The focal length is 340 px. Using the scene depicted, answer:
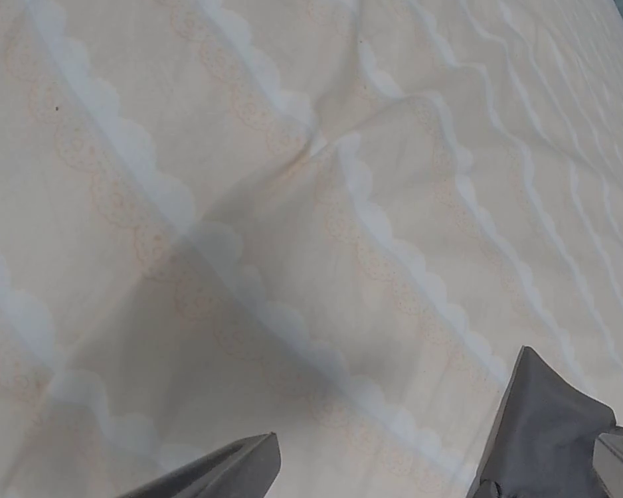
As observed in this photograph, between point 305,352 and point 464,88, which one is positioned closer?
point 305,352

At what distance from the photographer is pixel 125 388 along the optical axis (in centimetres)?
13.5

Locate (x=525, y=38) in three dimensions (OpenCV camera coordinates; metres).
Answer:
(0.218, -0.247, 0.302)

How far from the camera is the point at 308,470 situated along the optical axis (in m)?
0.155

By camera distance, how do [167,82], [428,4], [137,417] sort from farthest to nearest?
[428,4] → [167,82] → [137,417]

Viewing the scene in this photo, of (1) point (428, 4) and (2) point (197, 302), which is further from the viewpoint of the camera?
(1) point (428, 4)

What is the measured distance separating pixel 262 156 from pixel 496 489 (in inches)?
9.94

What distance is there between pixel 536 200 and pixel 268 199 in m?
0.235

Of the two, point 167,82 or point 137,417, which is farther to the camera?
point 167,82

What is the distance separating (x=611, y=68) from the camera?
463mm

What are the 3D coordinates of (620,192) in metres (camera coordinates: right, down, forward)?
(0.431, -0.094, 0.360)

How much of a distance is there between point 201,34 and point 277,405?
18.6cm

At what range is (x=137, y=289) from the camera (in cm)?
14.3

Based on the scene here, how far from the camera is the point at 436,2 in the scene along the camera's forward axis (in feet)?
0.796

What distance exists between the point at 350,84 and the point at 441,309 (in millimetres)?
148

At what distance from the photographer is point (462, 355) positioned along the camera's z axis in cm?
20.4

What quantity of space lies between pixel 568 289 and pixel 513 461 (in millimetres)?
180

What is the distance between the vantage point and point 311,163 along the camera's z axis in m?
0.182

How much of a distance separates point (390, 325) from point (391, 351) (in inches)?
0.59

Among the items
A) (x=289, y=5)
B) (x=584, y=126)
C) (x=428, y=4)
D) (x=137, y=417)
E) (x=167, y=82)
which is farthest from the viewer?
(x=584, y=126)

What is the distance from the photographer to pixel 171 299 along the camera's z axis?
0.489ft

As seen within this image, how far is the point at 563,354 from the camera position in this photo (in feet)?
0.817

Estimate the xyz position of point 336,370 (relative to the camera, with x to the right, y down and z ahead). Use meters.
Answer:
(0.011, 0.061, 0.171)
